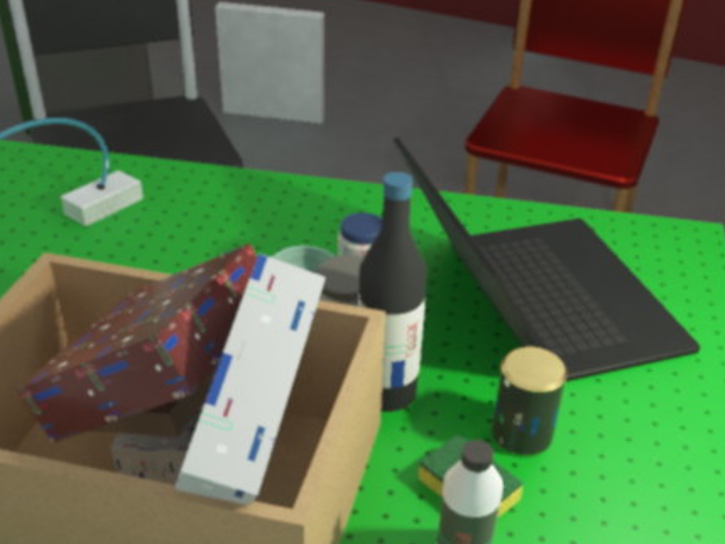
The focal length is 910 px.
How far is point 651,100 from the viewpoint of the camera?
7.963 feet

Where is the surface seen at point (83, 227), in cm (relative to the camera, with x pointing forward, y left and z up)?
(141.9, 42.5, 6.8)

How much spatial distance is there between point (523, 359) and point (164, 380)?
0.42m

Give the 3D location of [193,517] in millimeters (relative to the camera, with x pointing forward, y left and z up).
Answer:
(781, 145, -211)

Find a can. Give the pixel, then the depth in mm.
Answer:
(528, 401), 994 mm

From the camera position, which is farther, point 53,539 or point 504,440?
point 504,440

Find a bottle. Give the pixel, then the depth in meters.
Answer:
[396,293], 0.999 meters

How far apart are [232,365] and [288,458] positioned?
284mm

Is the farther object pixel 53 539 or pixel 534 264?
pixel 534 264

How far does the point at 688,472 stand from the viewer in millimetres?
1032

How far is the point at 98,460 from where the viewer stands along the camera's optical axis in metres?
1.03

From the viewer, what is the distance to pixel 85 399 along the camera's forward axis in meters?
0.82

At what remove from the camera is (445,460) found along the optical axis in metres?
1.00

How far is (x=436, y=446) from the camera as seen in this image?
1.06 meters

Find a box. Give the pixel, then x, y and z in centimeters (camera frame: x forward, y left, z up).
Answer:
(252,384), at (78.2, 9.4, -9.6)

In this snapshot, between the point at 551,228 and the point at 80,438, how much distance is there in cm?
77.0

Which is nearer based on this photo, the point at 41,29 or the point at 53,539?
the point at 53,539

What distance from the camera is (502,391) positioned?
101.6cm

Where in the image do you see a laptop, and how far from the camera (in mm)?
(563, 291), 1293 mm

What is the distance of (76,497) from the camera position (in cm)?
80.4

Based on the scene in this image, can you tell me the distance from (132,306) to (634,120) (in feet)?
5.95
